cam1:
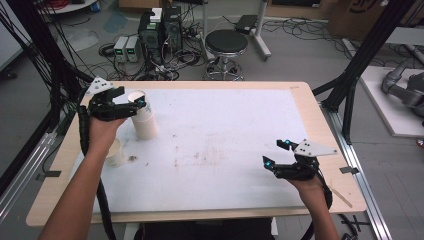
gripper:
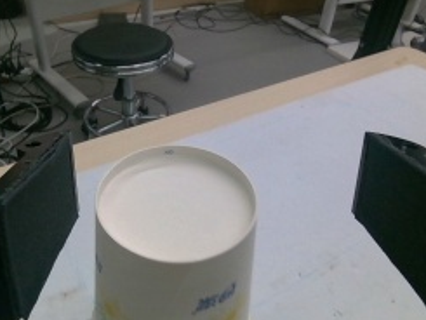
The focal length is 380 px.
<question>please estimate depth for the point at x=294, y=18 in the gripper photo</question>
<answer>Approx. 252.9 centimeters.</answer>
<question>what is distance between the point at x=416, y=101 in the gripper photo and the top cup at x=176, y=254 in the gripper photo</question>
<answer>Approx. 54.2 centimeters.</answer>
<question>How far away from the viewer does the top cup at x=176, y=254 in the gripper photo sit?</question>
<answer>Approx. 10.6 centimeters.</answer>
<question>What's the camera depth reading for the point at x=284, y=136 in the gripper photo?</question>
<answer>Approx. 45.8 centimeters.</answer>
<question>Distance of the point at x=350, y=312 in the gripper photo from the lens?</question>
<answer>Approx. 29.2 centimeters.</answer>
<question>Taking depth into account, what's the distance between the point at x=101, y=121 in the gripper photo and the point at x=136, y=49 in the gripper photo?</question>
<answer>Approx. 41.4 centimeters.</answer>
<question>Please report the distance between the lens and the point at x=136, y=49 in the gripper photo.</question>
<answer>Approx. 111.5 centimeters.</answer>
